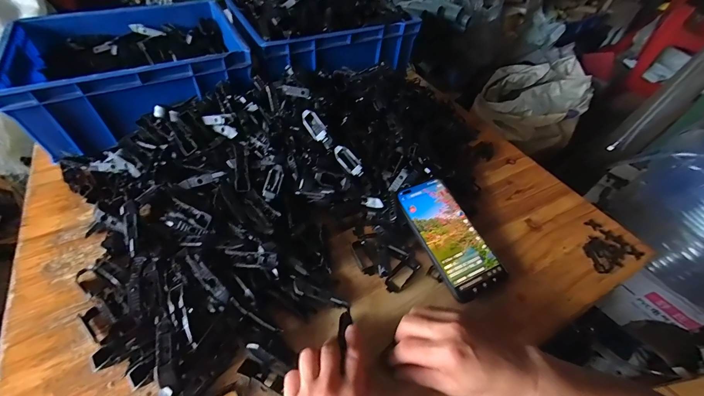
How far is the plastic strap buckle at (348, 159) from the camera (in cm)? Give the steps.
Edge pixels: (334, 148), (362, 174)
Real size across the view ≈ 5.2 cm
Size in pixels = sqrt((362 - 334)^2 + (174 - 148)^2) = 38 px
Focal length ≈ 300 px
Distance = focal length * real size / size in pixels = 300 * 5.2 / 38 = 41.1 cm
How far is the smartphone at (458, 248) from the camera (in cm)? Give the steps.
Edge pixels: (413, 185), (484, 288)
Real size across the view ≈ 16.3 cm
Size in pixels = sqrt((484 - 413)^2 + (288 - 185)^2) = 125 px
Distance = focal length * real size / size in pixels = 300 * 16.3 / 125 = 39.1 cm
